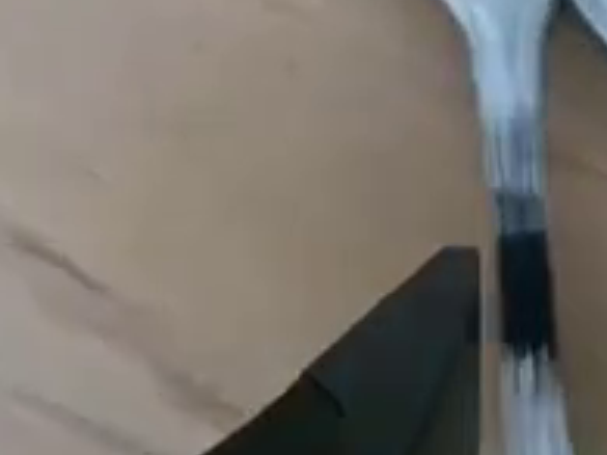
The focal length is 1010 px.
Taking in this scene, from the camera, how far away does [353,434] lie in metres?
0.07

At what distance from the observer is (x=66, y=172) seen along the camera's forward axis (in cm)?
12.5

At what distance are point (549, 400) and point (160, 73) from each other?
0.192 feet

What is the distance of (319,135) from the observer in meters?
0.12

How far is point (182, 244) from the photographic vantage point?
0.12 meters

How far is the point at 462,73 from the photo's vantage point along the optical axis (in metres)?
0.11

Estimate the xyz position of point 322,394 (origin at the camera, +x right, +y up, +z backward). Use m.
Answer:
(0.002, -0.011, -0.072)

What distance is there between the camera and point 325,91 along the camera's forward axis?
0.382 feet

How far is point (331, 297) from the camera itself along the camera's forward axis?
121 mm

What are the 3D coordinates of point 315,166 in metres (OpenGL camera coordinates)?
(0.002, 0.007, -0.118)

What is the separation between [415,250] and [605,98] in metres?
0.03

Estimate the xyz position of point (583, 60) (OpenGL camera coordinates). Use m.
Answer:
(0.031, 0.019, -0.109)

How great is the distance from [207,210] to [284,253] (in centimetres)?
1.0

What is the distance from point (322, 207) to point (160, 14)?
2.9cm

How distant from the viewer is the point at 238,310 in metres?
0.12

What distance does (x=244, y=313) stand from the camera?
0.404 feet

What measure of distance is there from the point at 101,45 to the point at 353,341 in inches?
2.24
